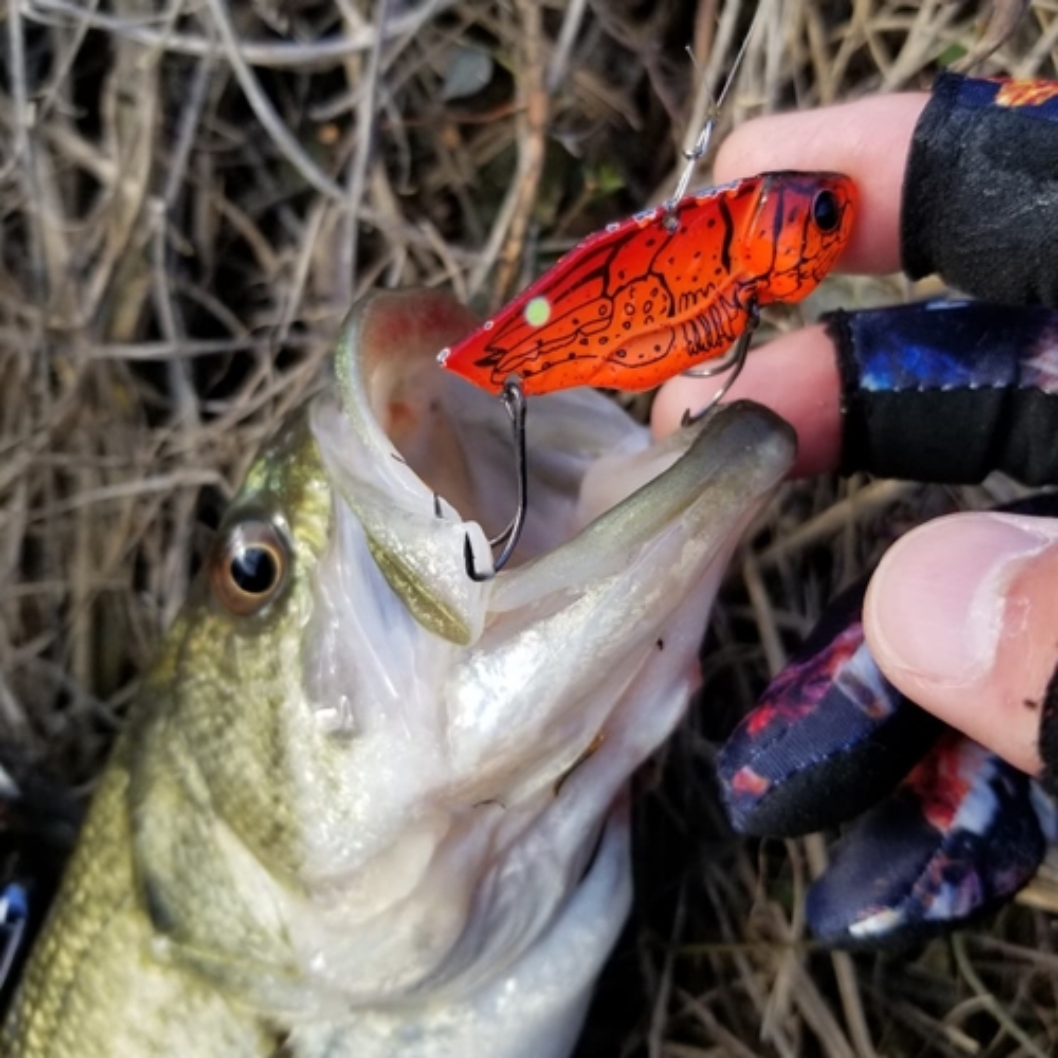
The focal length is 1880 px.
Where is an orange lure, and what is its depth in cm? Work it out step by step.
Location: (663, 286)
Edges: (464, 375), (853, 202)
Span in pixels = sqrt((853 - 464)^2 + (375 - 202)^2) = 426 px
Physical span: about 5.2 cm
Depth = focal length * physical span / span in pixels = 1880 * 5.2 / 426 = 22.9 cm
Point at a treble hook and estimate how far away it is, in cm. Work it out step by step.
Location: (523, 487)
Edges: (491, 578), (517, 375)
Span in pixels = sqrt((517 - 491)^2 + (578 - 375)^2) = 205 px
Physical span: about 2.5 cm
Depth = focal length * physical span / span in pixels = 1880 * 2.5 / 205 = 22.9 cm
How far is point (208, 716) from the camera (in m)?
0.273
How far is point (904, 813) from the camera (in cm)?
27.5
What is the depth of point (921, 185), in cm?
25.8
